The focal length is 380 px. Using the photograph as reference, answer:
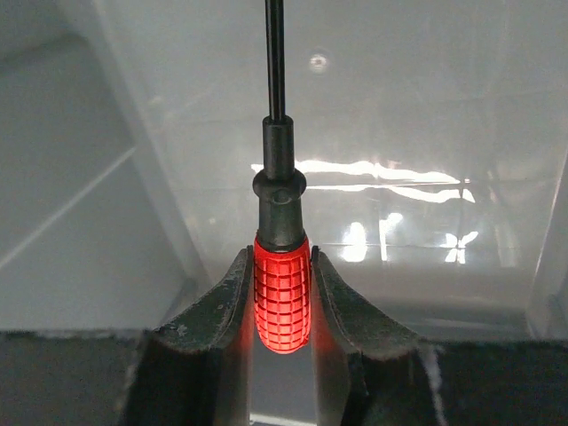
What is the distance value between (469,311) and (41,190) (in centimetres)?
28.8

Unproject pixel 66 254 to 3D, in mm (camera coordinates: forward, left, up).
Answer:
(208, 118, -22)

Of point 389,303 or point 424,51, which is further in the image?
point 389,303

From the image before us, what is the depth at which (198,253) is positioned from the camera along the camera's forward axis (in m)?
0.318

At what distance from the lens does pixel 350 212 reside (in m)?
0.255

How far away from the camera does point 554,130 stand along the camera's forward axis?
19.1 cm

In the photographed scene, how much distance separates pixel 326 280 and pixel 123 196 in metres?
0.185

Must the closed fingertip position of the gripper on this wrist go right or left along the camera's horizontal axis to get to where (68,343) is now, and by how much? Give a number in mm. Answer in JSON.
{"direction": "left", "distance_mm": 20}

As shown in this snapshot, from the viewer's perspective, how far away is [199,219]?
29.3 centimetres

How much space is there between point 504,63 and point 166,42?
6.96 inches

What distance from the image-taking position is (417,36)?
18.2 centimetres

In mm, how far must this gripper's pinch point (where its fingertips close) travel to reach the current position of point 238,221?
140

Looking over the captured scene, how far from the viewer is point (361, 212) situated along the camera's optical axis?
0.252 meters

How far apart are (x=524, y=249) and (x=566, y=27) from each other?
0.131m

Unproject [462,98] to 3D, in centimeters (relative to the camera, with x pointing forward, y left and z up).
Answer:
(19.3, -9.1, 5.8)

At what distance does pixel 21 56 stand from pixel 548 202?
28.7cm

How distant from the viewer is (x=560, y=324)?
0.223 meters

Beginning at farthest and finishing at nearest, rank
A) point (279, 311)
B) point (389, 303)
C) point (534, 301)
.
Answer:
point (389, 303), point (534, 301), point (279, 311)

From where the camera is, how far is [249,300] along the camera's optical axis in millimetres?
94

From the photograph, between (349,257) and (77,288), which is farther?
(349,257)

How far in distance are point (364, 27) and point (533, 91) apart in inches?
3.47

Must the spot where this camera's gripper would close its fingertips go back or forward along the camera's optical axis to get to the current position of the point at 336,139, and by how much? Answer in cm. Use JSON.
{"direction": "forward", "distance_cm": 7.6}

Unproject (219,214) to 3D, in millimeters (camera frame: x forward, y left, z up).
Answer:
(285, 48, -1)

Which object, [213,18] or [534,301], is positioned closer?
[213,18]

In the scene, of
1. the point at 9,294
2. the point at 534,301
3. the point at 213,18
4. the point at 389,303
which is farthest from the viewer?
the point at 389,303

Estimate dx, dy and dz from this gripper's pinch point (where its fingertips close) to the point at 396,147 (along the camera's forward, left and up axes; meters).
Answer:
(0.069, -0.064, 0.054)

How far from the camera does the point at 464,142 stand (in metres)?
0.207
